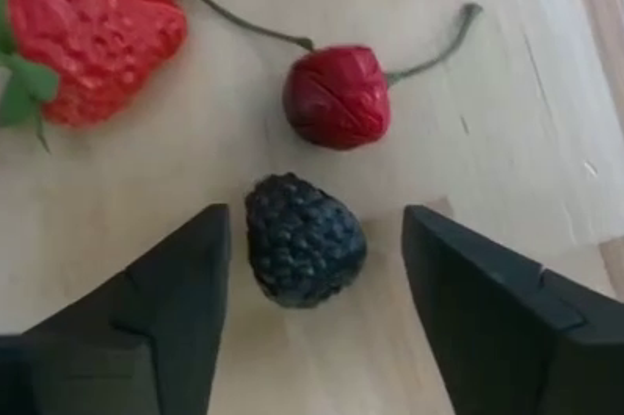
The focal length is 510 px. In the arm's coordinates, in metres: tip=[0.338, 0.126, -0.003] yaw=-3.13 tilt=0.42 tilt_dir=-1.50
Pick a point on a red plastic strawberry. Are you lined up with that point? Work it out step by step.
Red plastic strawberry: at (80, 32)
Where the gripper would land: (330, 228)
Gap right in the image ~ -0.046 m
Gap up in the image ~ 0.038 m
Image right, in the arm's axes = (cos(yaw), sin(yaw)) = (cos(-3.13), sin(-3.13)) = (-1.000, -0.012)
Image up, in the arm's axes = (-sin(yaw), cos(yaw)) = (0.012, -1.000)
Move = gap right * image right + gap up * image up = -0.046 * (-1.000, -0.012) + 0.038 * (0.012, -1.000) = (0.046, -0.037) m
New position = tip + move = (0.338, 0.126) + (0.046, -0.037) = (0.384, 0.089) m
Distance to move = sqrt(0.046**2 + (-0.037)**2) = 0.059 m
Lined up (within 0.02 m)? 0.059 >= 0.02, so no
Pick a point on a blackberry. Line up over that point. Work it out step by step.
Blackberry: at (306, 234)
Where the gripper would land: (330, 228)
Gap right in the image ~ -0.006 m
Gap up in the image ~ 0.000 m
Image right, in the arm's axes = (cos(yaw), sin(yaw)) = (cos(-3.13), sin(-3.13)) = (-1.000, -0.012)
Image up, in the arm's axes = (-sin(yaw), cos(yaw)) = (0.012, -1.000)
Move = gap right * image right + gap up * image up = -0.006 * (-1.000, -0.012) + 0.000 * (0.012, -1.000) = (0.006, 0.000) m
New position = tip + move = (0.338, 0.126) + (0.006, 0.000) = (0.344, 0.126) m
Distance to move = sqrt(0.006**2 + 0.000**2) = 0.006 m
Lined up before the move (within 0.02 m)? 0.006 < 0.02, so yes
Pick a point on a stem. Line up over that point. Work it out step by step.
Stem: at (469, 10)
Where the gripper would land: (330, 228)
Gap right in the image ~ 0.034 m
Gap up in the image ~ 0.051 m
Image right, in the arm's axes = (cos(yaw), sin(yaw)) = (cos(-3.13), sin(-3.13)) = (-1.000, -0.012)
Image up, in the arm's axes = (-sin(yaw), cos(yaw)) = (0.012, -1.000)
Move = gap right * image right + gap up * image up = 0.034 * (-1.000, -0.012) + 0.051 * (0.012, -1.000) = (-0.033, -0.051) m
New position = tip + move = (0.338, 0.126) + (-0.033, -0.051) = (0.305, 0.075) m
Distance to move = sqrt((-0.033)**2 + (-0.051)**2) = 0.061 m
Lined up before the move (within 0.02 m)? 0.061 >= 0.02, so no
